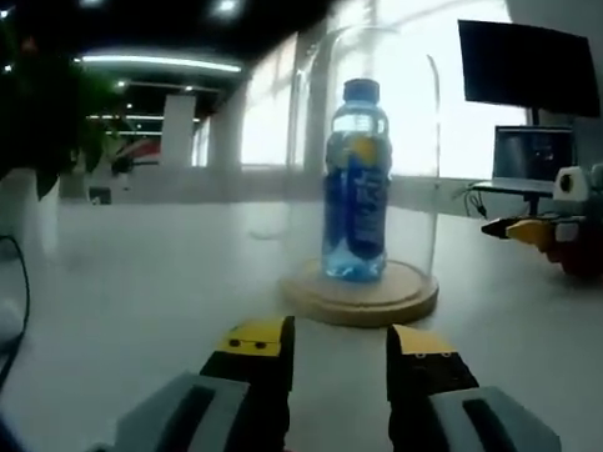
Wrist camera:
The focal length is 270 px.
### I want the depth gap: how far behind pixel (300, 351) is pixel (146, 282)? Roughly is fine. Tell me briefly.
Just about 10 centimeters.

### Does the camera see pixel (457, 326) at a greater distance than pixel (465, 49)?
no

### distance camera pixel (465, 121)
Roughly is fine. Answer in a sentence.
The camera is 117 centimeters from pixel (465, 121).

